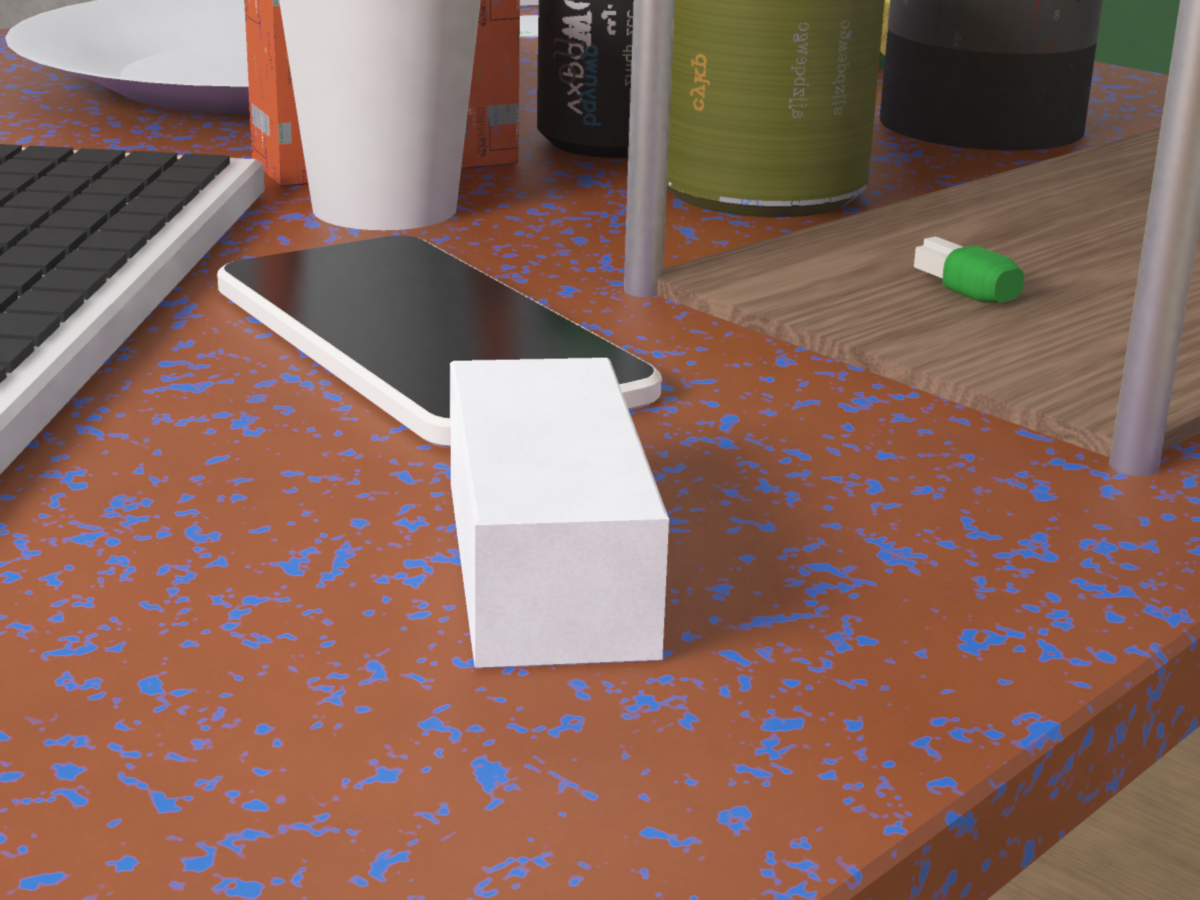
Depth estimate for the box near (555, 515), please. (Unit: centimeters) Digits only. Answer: 35.5
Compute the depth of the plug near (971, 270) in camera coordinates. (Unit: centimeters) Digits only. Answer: 55.8
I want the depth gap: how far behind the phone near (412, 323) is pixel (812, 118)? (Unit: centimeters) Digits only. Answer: 11.7
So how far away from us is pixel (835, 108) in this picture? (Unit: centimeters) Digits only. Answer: 64.4
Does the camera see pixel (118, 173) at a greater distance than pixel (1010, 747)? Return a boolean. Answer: True
